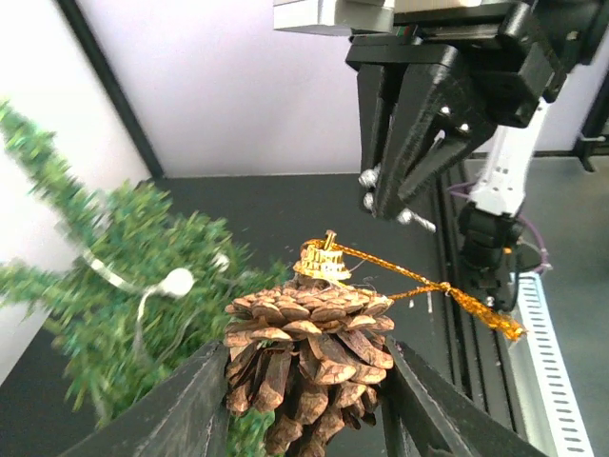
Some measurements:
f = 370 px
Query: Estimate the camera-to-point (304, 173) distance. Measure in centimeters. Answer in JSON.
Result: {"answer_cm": 96.9}
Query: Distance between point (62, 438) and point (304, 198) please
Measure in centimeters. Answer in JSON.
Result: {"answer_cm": 59.4}
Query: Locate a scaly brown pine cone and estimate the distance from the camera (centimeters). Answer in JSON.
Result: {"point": [304, 347], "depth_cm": 8.7}
